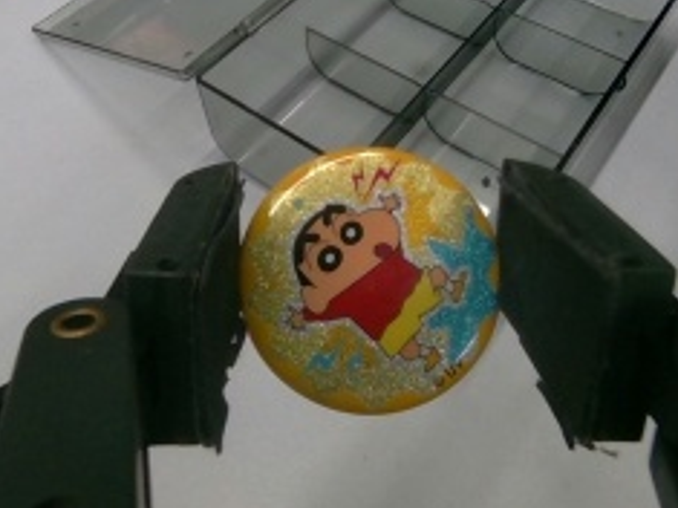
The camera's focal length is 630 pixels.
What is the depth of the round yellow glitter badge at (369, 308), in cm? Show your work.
Physical size ≈ 3.7 cm
Edges: (369, 148), (369, 411)
Apparent size = 411 - 148 = 263 px
Distance = focal length × physical size / apparent size = 630 × 3.7 / 263 = 8.9 cm
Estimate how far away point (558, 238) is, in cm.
7.6
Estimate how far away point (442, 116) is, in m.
0.24
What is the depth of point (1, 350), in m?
0.21
